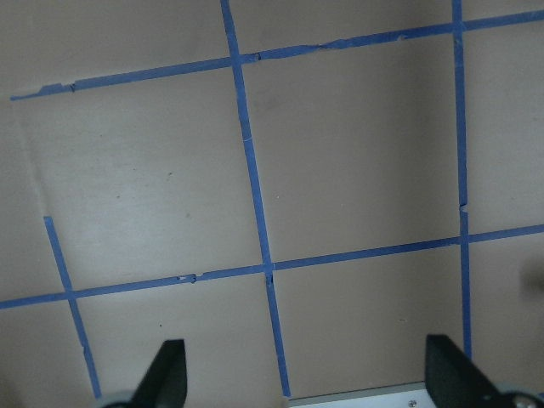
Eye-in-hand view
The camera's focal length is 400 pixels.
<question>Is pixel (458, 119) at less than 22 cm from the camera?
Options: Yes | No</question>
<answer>No</answer>
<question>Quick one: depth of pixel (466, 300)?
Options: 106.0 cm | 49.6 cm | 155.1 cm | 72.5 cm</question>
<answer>49.6 cm</answer>
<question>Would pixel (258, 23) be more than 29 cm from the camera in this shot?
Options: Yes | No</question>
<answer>Yes</answer>
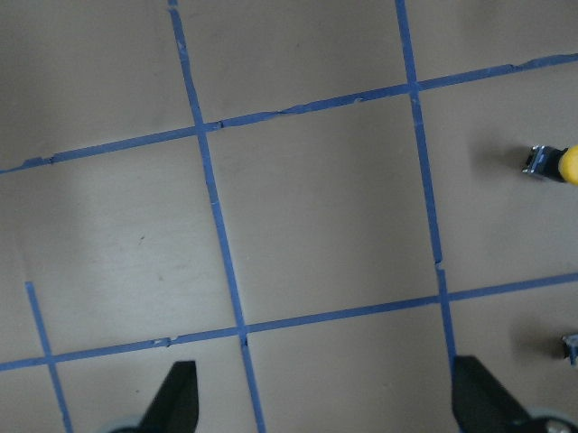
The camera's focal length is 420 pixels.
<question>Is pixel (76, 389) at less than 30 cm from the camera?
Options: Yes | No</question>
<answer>No</answer>
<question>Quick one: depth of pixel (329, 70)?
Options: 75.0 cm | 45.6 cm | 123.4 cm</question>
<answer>45.6 cm</answer>
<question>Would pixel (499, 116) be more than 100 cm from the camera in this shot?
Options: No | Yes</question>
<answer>No</answer>
